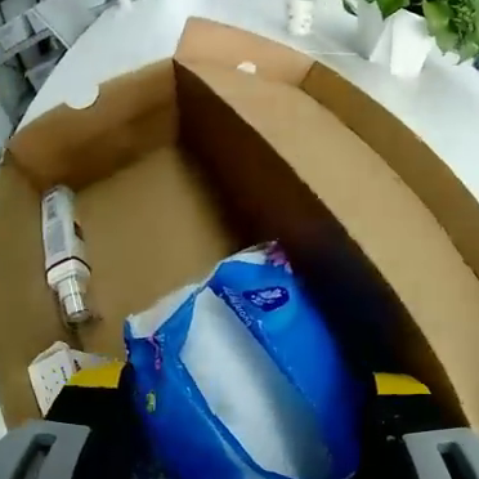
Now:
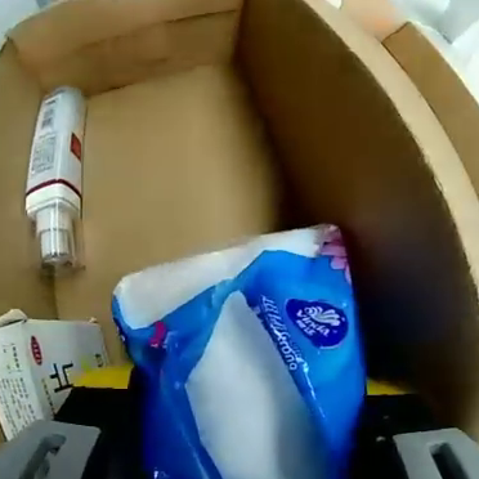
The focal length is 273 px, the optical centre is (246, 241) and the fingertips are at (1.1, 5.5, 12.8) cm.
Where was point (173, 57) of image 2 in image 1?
[134, 147]
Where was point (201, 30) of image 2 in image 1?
[151, 120]
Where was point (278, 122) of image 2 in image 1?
[224, 177]
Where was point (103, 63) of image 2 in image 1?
[83, 162]
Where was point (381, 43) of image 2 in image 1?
[299, 87]
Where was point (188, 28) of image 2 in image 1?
[141, 123]
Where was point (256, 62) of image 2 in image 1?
[197, 134]
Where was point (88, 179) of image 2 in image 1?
[91, 255]
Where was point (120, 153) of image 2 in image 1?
[113, 232]
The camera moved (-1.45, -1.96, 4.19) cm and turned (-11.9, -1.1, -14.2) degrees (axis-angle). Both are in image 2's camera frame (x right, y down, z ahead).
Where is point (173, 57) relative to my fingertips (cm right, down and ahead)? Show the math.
Match in image 1: (134, 147)
Lens distortion: too large to triangulate
Depth ≈ 15.1 cm
Right of the camera ≈ -5.0 cm
Down from the camera ≈ -12.7 cm
Offset = (right, down, depth) − fingertips = (-5.0, -12.7, 15.1) − (1.1, 5.5, 12.8) = (-6.1, -18.2, 2.3) cm
Would closing now pinch that exact spot? no
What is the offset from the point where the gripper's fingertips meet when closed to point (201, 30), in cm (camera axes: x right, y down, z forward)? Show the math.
Match in image 1: (151, 120)
Lens distortion: too large to triangulate
Depth ≈ 13.7 cm
Right of the camera ≈ -3.0 cm
Down from the camera ≈ -13.9 cm
Offset = (right, down, depth) − fingertips = (-3.0, -13.9, 13.7) − (1.1, 5.5, 12.8) = (-4.1, -19.4, 0.9) cm
Would closing now pinch that exact spot? no
